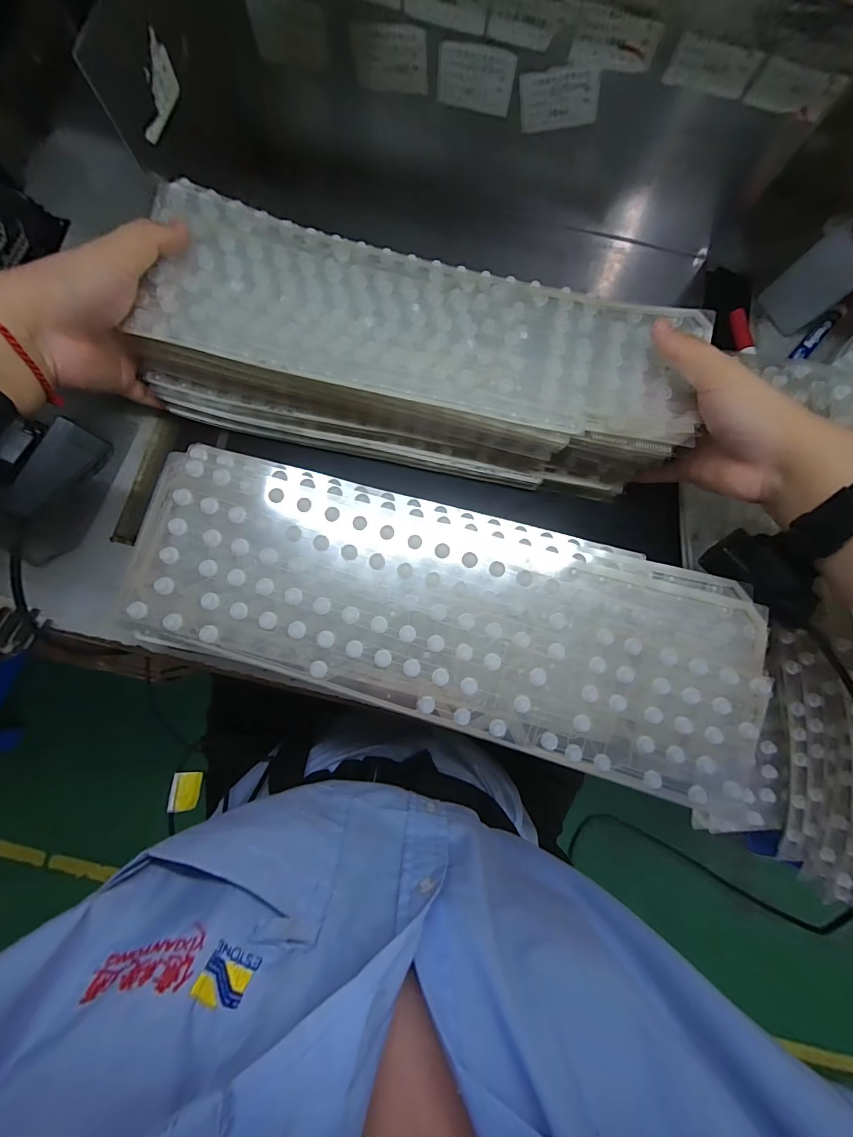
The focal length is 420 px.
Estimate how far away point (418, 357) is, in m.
0.289
